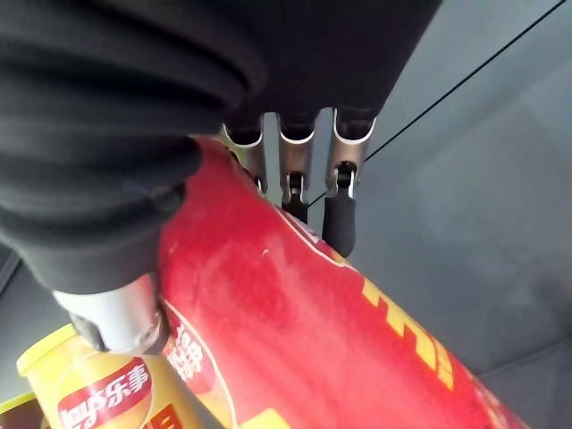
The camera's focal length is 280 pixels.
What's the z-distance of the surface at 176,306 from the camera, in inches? 3.4 in.
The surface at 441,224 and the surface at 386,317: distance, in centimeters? 21.5 cm.
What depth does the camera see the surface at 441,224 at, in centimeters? 26.8 cm.
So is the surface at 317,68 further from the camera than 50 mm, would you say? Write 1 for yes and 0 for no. 1
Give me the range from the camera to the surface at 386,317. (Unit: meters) 0.096 m.
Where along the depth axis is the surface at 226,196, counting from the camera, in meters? 0.099 m.
